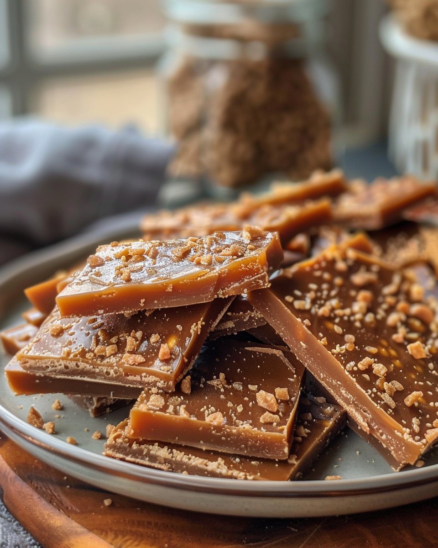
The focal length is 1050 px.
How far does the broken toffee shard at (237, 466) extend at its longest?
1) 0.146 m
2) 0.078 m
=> 2)
